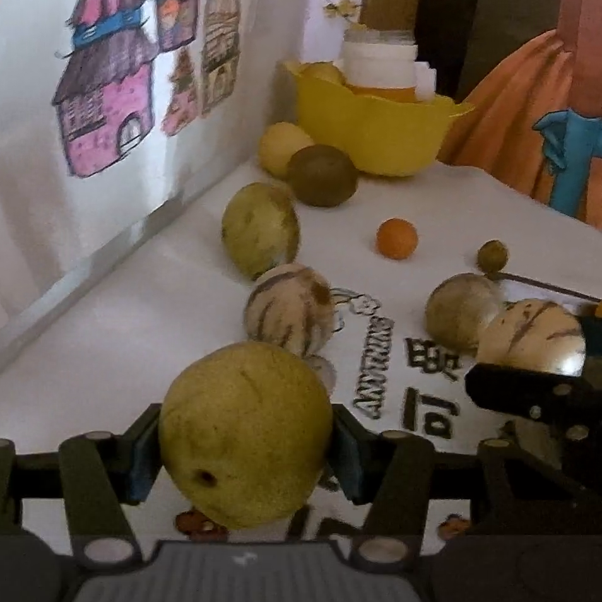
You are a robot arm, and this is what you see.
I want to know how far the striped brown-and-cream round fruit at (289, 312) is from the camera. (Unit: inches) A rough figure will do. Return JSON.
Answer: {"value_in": 9}
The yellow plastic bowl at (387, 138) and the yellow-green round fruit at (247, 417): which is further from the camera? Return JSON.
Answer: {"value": "yellow plastic bowl"}
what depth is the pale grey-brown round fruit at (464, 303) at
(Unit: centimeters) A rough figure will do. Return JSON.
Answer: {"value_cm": 25}
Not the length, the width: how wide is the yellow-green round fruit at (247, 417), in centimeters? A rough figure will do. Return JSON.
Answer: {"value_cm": 5}
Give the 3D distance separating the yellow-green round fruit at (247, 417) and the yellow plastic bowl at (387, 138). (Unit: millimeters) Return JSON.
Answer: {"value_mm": 401}
